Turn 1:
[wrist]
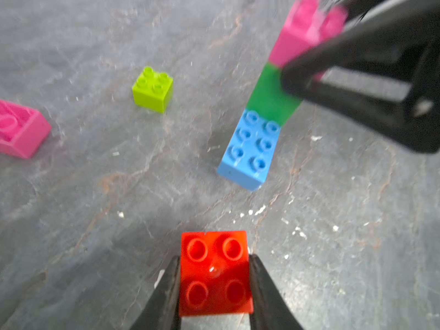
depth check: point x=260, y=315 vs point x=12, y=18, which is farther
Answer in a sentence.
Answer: Between point x=260, y=315 and point x=12, y=18, the object deeper in the scene is point x=12, y=18.
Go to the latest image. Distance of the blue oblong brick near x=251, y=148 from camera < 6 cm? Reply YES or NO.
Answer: NO
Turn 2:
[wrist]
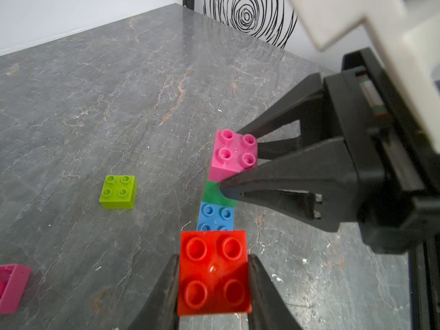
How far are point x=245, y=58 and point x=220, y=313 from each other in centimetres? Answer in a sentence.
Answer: Measured in 3D, the distance from point x=245, y=58 to point x=220, y=313 is 50.4 cm.
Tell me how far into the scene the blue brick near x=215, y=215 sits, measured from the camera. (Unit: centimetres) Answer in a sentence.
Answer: Measured from the camera, the blue brick near x=215, y=215 is 16.4 cm away.
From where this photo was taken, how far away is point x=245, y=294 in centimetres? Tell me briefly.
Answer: Point x=245, y=294 is at a depth of 8.0 cm.
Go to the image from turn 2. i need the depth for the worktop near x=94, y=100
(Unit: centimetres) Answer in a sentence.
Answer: The camera's distance to the worktop near x=94, y=100 comes out to 30.2 cm.
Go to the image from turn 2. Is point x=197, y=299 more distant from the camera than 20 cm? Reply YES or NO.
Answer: NO
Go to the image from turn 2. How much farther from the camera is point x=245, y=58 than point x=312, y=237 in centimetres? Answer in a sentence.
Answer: The depth gap between point x=312, y=237 and the farther point x=245, y=58 is 23.8 cm.
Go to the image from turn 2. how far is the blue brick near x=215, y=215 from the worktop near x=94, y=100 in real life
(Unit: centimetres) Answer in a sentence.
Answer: The Euclidean distance from the worktop near x=94, y=100 to the blue brick near x=215, y=215 measures 28.7 cm.
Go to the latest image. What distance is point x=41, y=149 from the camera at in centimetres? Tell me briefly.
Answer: The distance between the lens and point x=41, y=149 is 23.6 cm.
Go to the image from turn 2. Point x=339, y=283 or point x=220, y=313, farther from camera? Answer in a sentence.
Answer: Of point x=339, y=283 and point x=220, y=313, the one with the larger depth is point x=339, y=283.
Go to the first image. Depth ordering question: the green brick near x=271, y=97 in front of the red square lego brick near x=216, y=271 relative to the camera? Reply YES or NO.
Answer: NO
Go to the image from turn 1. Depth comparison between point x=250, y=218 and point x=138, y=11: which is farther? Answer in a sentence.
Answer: Of point x=250, y=218 and point x=138, y=11, the camera is farther from point x=138, y=11.
